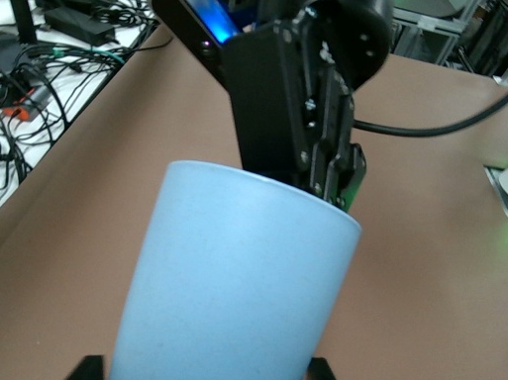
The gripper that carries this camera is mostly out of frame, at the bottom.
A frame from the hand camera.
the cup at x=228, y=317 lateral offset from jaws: right 10 mm
